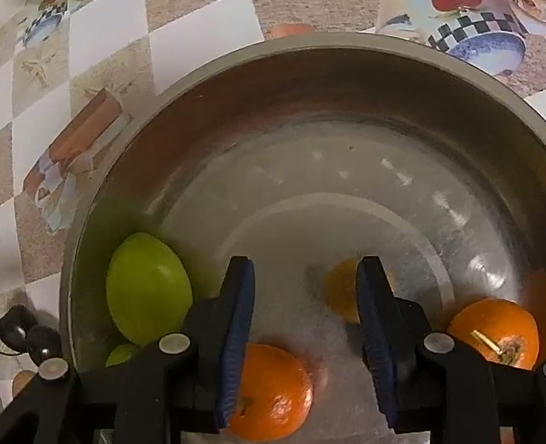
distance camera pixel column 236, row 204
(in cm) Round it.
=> About 19 cm.
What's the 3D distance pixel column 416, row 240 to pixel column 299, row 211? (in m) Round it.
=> It's about 0.05 m.
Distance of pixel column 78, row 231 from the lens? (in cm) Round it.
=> The camera is 18 cm from pixel column 78, row 231.
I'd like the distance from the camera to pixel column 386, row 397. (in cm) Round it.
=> About 7 cm.
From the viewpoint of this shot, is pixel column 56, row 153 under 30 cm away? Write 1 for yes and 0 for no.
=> 1
